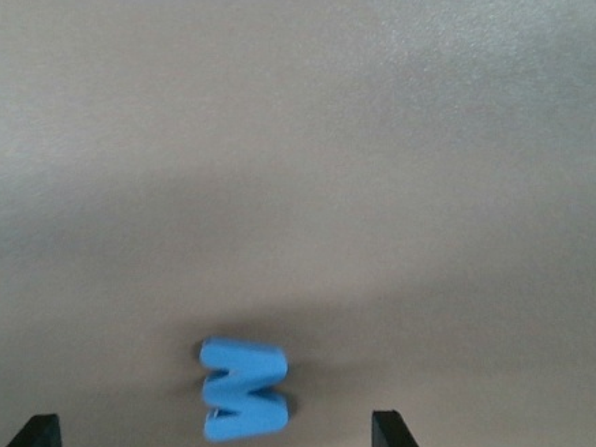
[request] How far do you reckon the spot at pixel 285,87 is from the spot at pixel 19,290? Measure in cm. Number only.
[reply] 12.2
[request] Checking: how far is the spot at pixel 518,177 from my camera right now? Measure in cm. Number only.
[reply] 18.9
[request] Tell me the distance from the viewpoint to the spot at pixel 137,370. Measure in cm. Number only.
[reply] 19.5
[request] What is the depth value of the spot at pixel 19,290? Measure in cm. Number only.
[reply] 18.8
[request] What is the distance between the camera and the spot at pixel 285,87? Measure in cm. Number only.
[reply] 17.9
